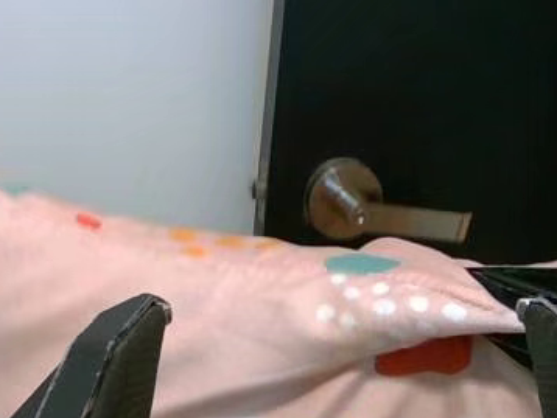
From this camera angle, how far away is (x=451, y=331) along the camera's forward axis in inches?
9.20

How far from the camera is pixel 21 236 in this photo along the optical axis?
10.52 inches

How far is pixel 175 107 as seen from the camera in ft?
1.880

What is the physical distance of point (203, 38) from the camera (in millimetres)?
555

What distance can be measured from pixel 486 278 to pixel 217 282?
0.114m

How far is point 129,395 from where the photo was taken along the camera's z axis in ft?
0.299

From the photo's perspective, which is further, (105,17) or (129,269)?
(105,17)

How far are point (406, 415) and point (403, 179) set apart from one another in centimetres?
31.8

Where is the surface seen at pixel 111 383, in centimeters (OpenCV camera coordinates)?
(-2.2, 2.3, 8.4)

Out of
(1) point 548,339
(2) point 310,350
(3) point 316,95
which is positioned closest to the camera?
(1) point 548,339

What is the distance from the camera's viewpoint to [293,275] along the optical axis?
25.9 cm

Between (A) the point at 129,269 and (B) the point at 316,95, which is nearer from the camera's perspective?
(A) the point at 129,269

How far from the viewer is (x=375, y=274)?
25.5 cm

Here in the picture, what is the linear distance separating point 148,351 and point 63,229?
186mm

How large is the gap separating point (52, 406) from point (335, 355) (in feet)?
0.558

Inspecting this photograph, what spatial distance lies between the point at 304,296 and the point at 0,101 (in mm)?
394

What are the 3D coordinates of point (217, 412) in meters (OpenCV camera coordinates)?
(-0.023, 0.076, 0.236)

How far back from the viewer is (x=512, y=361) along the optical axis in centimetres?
23.6

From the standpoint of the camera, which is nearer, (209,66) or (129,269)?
(129,269)

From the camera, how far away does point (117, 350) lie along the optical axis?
0.087m

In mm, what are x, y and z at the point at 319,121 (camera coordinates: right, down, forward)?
(32, -69, 512)

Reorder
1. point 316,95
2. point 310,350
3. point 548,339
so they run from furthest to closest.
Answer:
point 316,95 > point 310,350 > point 548,339

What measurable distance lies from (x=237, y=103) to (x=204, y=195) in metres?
0.093
